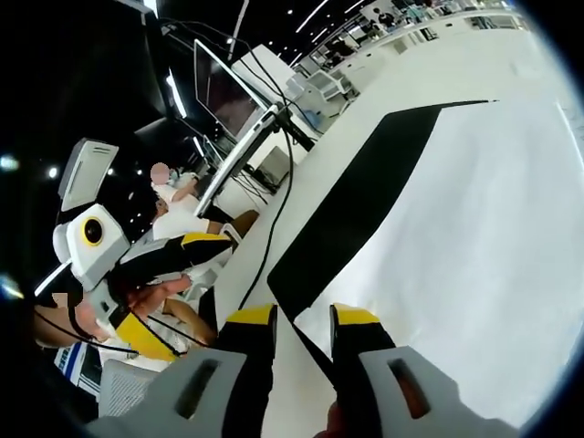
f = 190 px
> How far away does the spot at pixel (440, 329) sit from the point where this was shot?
Estimated at 7.0 centimetres.
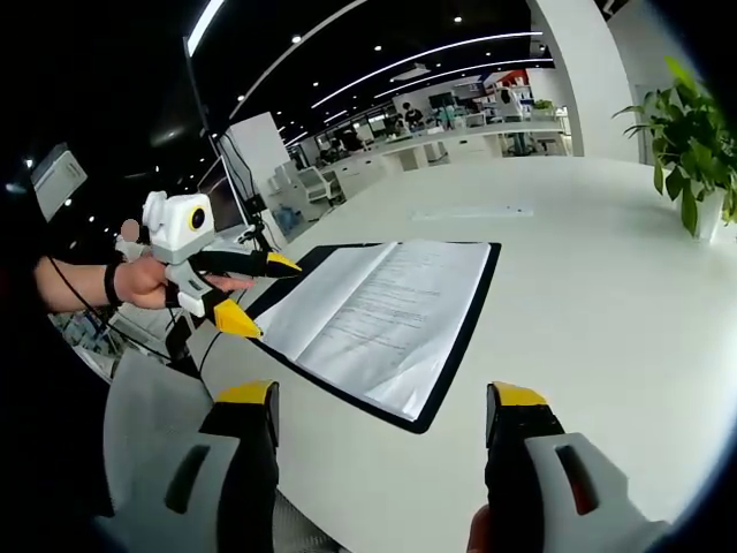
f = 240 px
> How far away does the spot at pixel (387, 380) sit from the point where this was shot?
Estimated at 23.1 centimetres.
